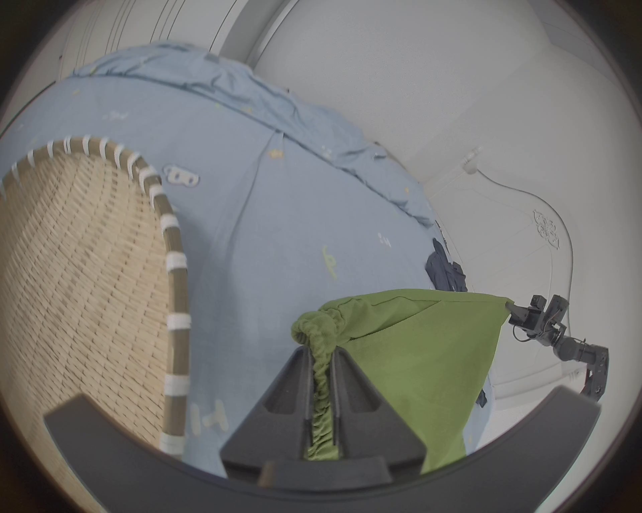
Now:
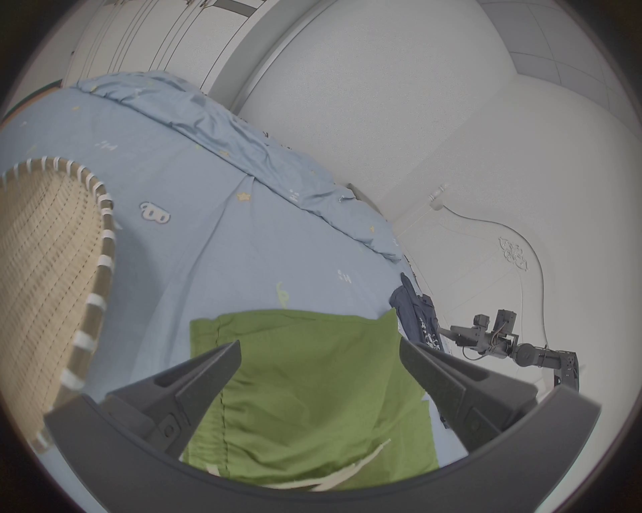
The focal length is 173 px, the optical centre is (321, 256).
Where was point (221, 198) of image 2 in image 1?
[253, 156]
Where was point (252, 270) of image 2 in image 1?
[297, 233]
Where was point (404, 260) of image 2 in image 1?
[436, 225]
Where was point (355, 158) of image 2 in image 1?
[382, 114]
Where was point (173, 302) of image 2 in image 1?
[215, 274]
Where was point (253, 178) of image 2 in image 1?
[282, 134]
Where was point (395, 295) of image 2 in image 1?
[430, 261]
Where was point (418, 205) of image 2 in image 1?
[449, 167]
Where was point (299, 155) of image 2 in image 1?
[326, 110]
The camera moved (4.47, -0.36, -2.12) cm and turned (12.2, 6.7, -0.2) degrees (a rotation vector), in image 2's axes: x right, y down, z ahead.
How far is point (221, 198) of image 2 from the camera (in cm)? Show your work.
In image 1: (253, 156)
Lens distortion: too large to triangulate
Estimated depth ~ 29.9 cm
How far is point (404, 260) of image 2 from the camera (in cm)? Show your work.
In image 1: (436, 225)
Lens distortion: too large to triangulate
Estimated depth ~ 102.9 cm
